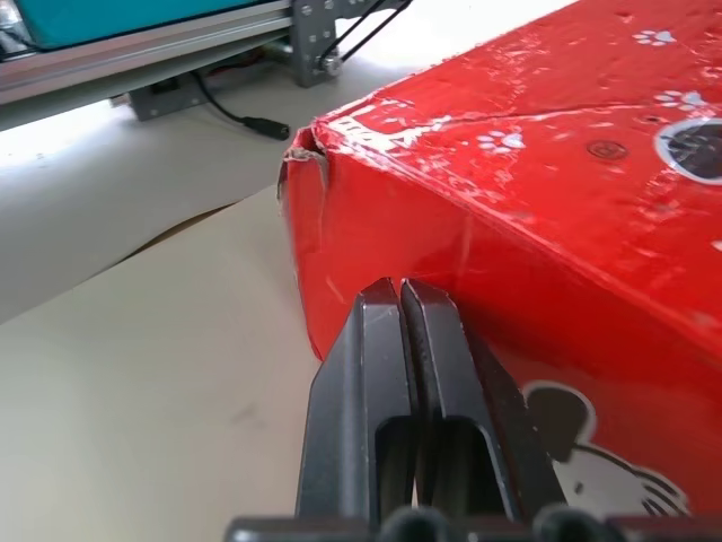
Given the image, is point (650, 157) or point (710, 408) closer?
point (710, 408)

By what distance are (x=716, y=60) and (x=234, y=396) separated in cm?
16.3

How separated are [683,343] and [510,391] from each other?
2.6cm

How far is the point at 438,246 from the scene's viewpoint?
93mm

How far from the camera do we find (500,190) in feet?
0.283

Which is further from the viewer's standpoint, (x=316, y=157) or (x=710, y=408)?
(x=316, y=157)

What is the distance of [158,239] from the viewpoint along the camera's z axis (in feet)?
0.651

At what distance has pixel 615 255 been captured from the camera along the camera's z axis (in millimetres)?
73

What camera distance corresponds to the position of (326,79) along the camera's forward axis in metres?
0.348

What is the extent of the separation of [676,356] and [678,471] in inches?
0.93

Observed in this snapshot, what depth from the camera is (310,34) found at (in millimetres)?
324

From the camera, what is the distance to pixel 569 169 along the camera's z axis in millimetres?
90

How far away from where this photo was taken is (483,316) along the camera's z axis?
8.9 centimetres

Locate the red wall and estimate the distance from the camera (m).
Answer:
(542,261), 0.076 m

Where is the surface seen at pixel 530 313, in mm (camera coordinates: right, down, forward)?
(31, 7, 81)

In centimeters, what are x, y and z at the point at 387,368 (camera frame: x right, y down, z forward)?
(0.4, 1.5, 6.9)

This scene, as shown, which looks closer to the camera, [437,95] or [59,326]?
[437,95]

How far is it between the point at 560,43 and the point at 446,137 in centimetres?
6.4
